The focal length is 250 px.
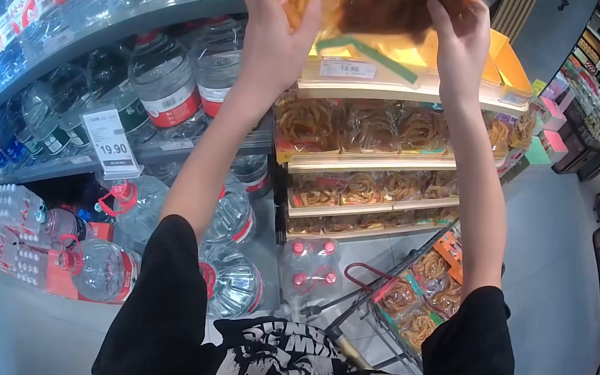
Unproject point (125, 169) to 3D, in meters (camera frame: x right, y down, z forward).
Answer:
(-0.507, -0.054, 0.595)

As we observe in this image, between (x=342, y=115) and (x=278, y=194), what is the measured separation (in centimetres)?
90.0

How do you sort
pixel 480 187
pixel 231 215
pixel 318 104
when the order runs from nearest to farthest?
pixel 480 187
pixel 318 104
pixel 231 215

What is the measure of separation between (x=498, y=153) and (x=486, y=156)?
2.807 feet

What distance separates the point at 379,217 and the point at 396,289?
527mm

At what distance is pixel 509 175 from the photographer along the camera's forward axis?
1.124 m

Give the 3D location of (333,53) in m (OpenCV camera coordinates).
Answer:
(0.043, -0.175, 0.289)

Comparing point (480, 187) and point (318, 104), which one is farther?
point (318, 104)

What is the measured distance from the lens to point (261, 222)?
3.271ft

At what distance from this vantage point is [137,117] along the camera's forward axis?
0.567m

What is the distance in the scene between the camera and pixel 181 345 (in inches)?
8.78

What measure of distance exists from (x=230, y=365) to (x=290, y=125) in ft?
1.878

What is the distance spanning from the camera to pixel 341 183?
0.968 metres

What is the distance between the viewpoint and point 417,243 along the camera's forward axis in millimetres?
1552

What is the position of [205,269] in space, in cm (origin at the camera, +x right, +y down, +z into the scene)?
(-21.5, 18.7, 52.1)

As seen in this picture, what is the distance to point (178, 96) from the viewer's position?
0.508 metres

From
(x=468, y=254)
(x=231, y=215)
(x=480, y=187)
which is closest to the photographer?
(x=480, y=187)

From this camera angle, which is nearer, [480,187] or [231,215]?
[480,187]

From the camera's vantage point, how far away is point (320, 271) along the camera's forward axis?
3.937 feet

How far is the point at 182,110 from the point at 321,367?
622 millimetres

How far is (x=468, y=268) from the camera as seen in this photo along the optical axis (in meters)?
0.269

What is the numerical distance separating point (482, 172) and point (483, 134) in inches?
1.71
